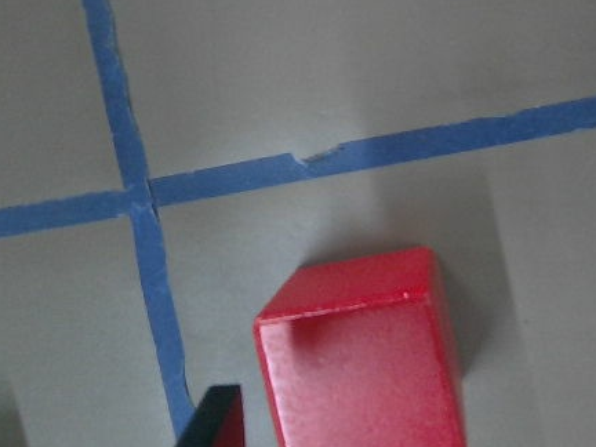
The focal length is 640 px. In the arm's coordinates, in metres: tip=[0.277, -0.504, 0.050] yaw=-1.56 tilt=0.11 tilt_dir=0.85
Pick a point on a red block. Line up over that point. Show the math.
Red block: at (353, 340)
Going straight down, the gripper lands at: (433, 384)
Offset right in the image ≈ -0.021 m
Offset up in the image ≈ 0.011 m
Image right, in the arm's axes = (cos(yaw), sin(yaw)) = (cos(-1.56), sin(-1.56)) = (0.011, -1.000)
Image up, in the arm's axes = (-sin(yaw), cos(yaw)) = (1.000, 0.011)
Move = offset right × image right + offset up × image up = -0.021 × (0.011, -1.000) + 0.011 × (1.000, 0.011) = (0.011, 0.021) m
New position = tip + move = (0.277, -0.504) + (0.011, 0.021) = (0.288, -0.483) m
Length of the move = √(0.011² + 0.021²) = 0.024 m
Lined up to begin with (within 0.02 m)? 0.024 ≥ 0.02, so no
